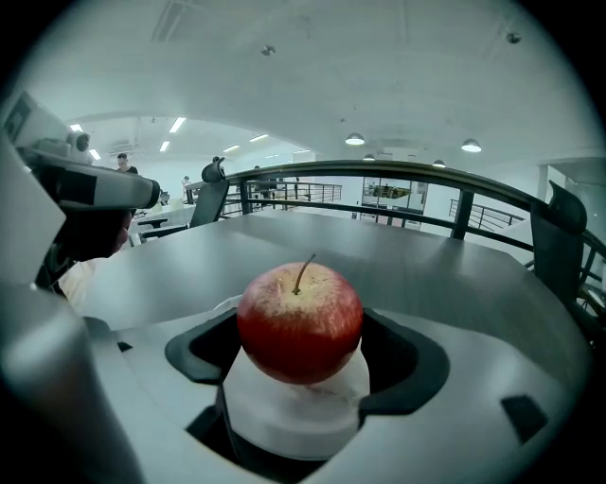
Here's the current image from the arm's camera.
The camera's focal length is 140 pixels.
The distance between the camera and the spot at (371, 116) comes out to one hundred twenty-nine inches.
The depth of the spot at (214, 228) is nineteen inches.
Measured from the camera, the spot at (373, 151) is one hundred ninety-two inches away.
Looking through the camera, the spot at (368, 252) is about twelve inches away.
